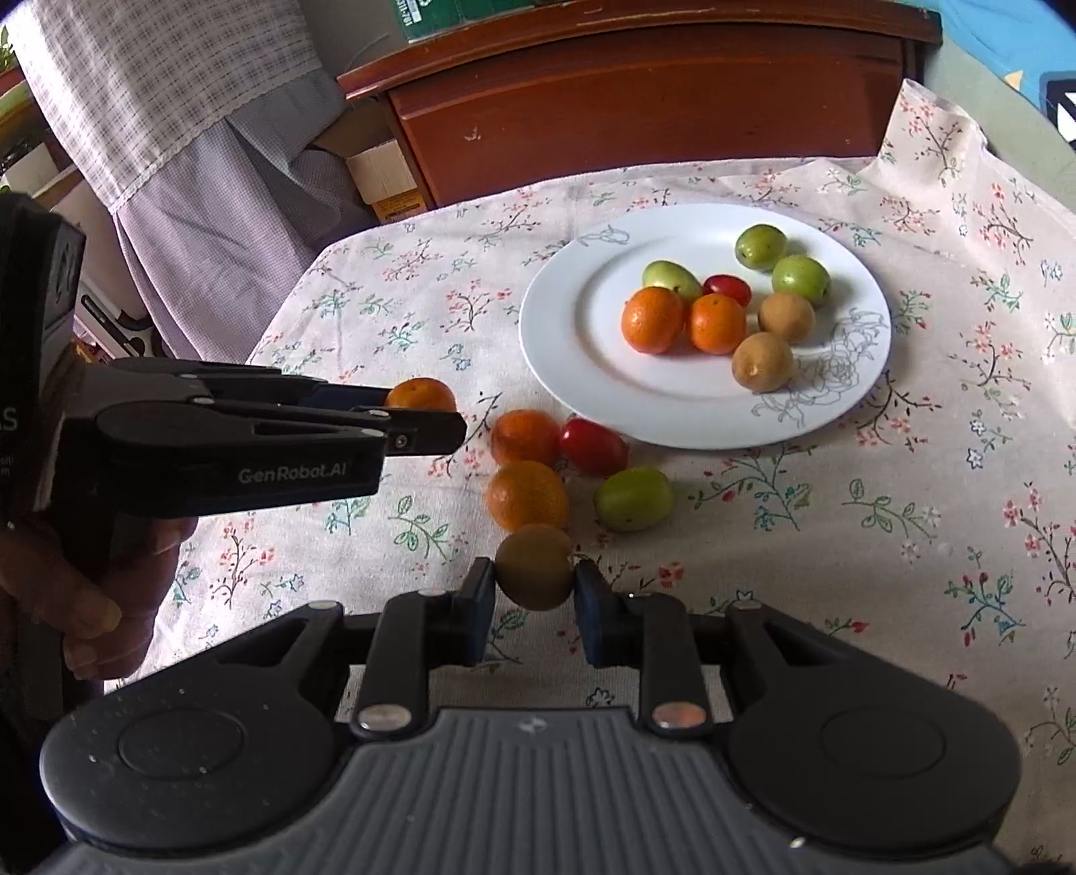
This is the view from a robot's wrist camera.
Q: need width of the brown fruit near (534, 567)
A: Approximately 22 mm.
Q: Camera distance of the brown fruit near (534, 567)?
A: It's about 137 mm away.
